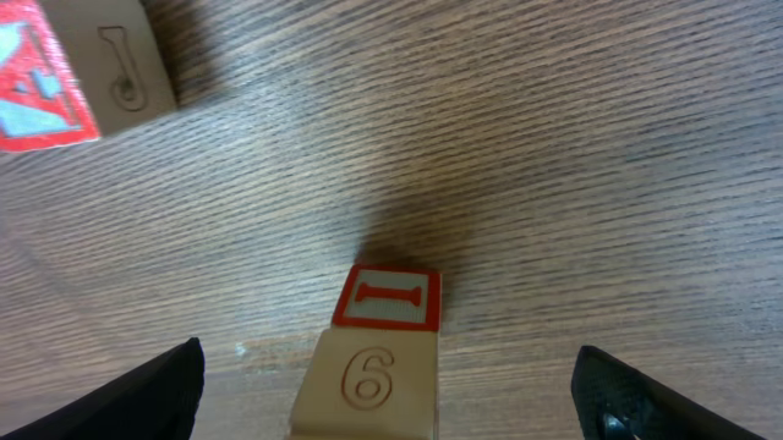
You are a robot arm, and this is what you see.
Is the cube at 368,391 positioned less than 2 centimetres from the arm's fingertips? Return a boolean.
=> True
